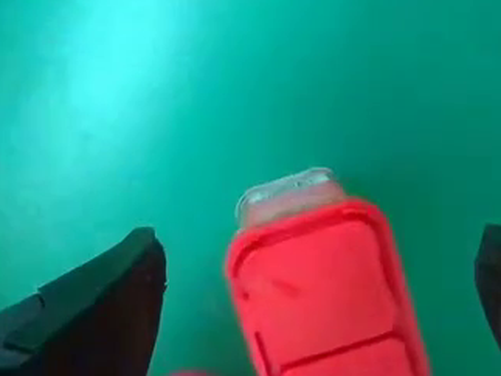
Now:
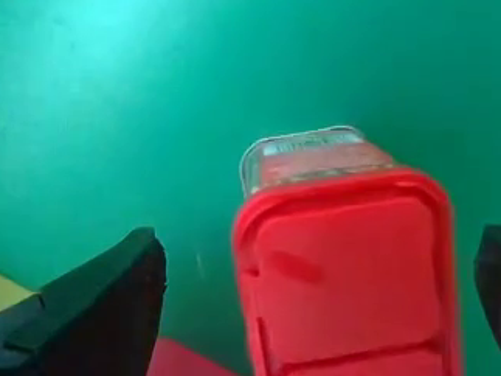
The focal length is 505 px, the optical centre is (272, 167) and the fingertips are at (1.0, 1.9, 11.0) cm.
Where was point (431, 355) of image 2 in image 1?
[396, 342]
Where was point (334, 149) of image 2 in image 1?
[301, 190]
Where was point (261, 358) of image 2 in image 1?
[262, 363]
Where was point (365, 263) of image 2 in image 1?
[330, 276]
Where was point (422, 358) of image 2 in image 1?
[389, 345]
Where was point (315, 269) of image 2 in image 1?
[293, 287]
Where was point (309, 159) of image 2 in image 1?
[282, 200]
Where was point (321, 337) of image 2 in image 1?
[307, 340]
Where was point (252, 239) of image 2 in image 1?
[241, 269]
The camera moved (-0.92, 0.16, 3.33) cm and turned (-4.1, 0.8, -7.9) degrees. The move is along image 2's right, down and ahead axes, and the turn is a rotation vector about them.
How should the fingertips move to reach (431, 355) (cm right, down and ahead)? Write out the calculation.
In image 1: (396, 342)
Lens distortion: small
Corrected for the turn = (396, 342) rotated by (4.1, -0.8, 7.9) degrees = (364, 316)
Parallax in x = 364 - 431 = -67 px
Pixels from centre = 364 - 272 = 92 px
Depth = (focal length × move right - pixels from centre × move ahead) / parallax = (505 × (-0.92) - 92 × 3.33) / (-67) = (-464.6 - 306.36) / (-67) = -770.96 / (-67) = 11.5 cm
Right of the camera = (x - centre x) × depth / focal length = (431 - 272) × 11.5 / 505 = 3.6 cm
Down from the camera = (y - centre y) × depth / focal length = (355 - 167) × 11.5 / 505 = 4.3 cm
From the fingertips = (right, down, depth) - fingertips = (3.6, 4.3, 11.5) - (1.0, 1.9, 11.0) = (2.6, 2.4, 0.5) cm
Would the fingertips close on that exact spot? no
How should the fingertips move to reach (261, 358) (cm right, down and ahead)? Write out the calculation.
In image 1: (262, 363)
Lens distortion: small
Corrected for the turn = (262, 363) rotated by (4.1, -0.8, 7.9) degrees = (232, 319)
Parallax in y = 319 - 358 = -39 px
Pixels from centre = 319 - 167 = 152 px
Depth = (focal length × move down - pixels from centre × move ahead) / parallax = (505 × 0.16 - 152 × 3.33) / (-39) = (80.8 - 506.16) / (-39) = -425.36 / (-39) = 10.9 cm
Right of the camera = (x - centre x) × depth / focal length = (261 - 272) × 10.9 / 505 = -0.2 cm
Down from the camera = (y - centre y) × depth / focal length = (358 - 167) × 10.9 / 505 = 4.1 cm
From the fingertips = (right, down, depth) - fingertips = (-0.2, 4.1, 10.9) - (1.0, 1.9, 11.0) = (-1.2, 2.2, -0.1) cm
Would the fingertips close on that exact spot? no
